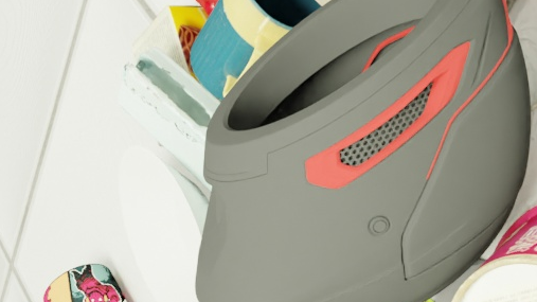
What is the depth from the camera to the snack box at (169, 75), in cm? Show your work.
Edges: (170, 6), (199, 163)
Real size across the line of sight ≈ 14.6 cm
Size in the image = √((199 - 170)² + (163 - 6)²) = 160 px
Focal length ≈ 970 px
Distance = focal length · real size / size in the image = 970 · 14.6 / 160 = 88.5 cm
